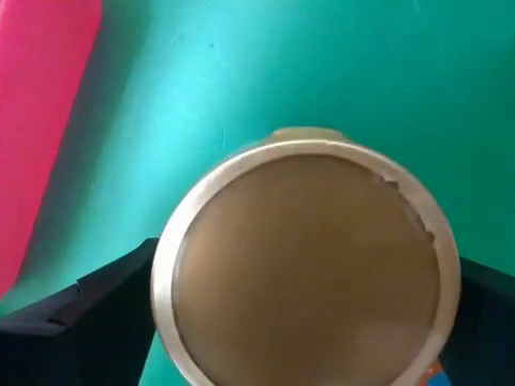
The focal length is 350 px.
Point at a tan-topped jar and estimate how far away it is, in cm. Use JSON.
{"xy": [306, 268], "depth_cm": 7.5}
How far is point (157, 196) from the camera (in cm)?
17.4
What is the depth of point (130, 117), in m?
0.167
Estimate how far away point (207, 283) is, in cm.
7.6
